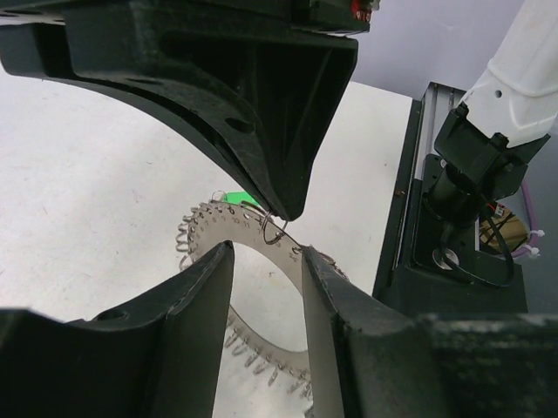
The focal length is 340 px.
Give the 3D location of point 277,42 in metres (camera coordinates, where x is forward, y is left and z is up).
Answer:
(0.086, 0.000, 0.043)

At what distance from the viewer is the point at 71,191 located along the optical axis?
1.349 feet

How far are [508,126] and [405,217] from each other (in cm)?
16.4

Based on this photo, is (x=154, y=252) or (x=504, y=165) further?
(x=154, y=252)

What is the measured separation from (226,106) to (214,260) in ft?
0.189

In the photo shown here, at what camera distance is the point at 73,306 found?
1.068ft

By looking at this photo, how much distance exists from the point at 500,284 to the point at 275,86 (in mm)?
375

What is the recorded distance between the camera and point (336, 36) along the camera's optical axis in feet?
0.373

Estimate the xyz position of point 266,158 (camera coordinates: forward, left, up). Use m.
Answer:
(0.115, 0.004, 0.018)

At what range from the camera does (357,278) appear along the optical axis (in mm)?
370

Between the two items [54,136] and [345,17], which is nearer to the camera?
[345,17]

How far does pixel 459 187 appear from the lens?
1.244 ft

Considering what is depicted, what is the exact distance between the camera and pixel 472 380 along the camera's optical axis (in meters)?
0.030

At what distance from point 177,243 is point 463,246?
0.329m

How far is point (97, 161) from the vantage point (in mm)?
446

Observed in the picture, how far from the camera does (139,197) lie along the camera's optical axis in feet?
1.360

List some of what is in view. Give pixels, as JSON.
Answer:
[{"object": "band", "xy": [242, 228]}]

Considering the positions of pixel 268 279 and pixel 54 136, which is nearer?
pixel 268 279
